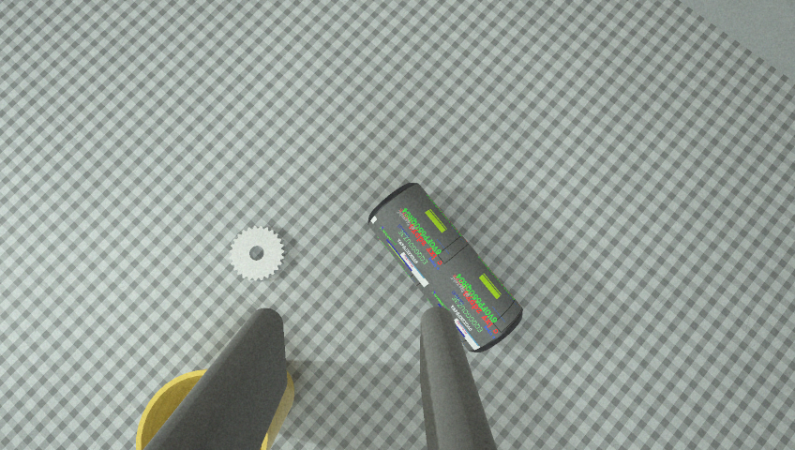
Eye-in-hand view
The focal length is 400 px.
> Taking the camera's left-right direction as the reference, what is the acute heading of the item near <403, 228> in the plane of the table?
51°.
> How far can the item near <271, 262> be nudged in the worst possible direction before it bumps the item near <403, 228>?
7.7 cm.
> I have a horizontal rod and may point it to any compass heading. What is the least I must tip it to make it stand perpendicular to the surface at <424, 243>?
83°.
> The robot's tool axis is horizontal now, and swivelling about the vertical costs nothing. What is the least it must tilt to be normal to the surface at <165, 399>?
7°.
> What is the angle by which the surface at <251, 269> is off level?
0°.
